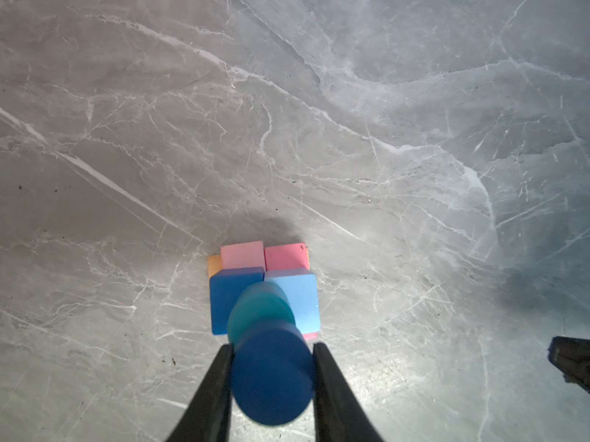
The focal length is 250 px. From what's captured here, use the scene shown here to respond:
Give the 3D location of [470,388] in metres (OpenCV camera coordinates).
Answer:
(0.137, 0.123, 0.211)

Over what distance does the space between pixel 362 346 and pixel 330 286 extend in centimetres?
5.0

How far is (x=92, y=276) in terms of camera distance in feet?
0.592

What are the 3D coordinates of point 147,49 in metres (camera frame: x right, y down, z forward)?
(-0.125, -0.135, 0.197)

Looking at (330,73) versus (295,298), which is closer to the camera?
(295,298)

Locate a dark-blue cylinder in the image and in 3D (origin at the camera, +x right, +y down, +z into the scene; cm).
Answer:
[271,383], at (-0.8, 5.2, 8.5)

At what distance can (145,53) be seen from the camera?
0.196m

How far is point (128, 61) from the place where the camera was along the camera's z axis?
0.194 metres

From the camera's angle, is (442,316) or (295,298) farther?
(442,316)

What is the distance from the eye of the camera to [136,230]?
18.7 centimetres

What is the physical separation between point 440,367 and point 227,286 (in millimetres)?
185

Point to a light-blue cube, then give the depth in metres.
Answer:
(306, 302), 0.139 metres

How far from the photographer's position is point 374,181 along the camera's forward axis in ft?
0.697

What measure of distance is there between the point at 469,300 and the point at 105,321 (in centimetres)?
28.9

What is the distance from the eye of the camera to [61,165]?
7.18 inches

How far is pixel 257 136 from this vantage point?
0.667 ft

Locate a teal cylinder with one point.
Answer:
(259, 314)

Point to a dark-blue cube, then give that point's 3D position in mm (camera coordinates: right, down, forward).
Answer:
(225,302), at (-39, 42, 134)

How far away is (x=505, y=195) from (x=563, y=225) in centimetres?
5.3

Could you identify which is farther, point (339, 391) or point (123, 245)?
point (123, 245)

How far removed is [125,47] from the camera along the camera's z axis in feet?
0.639
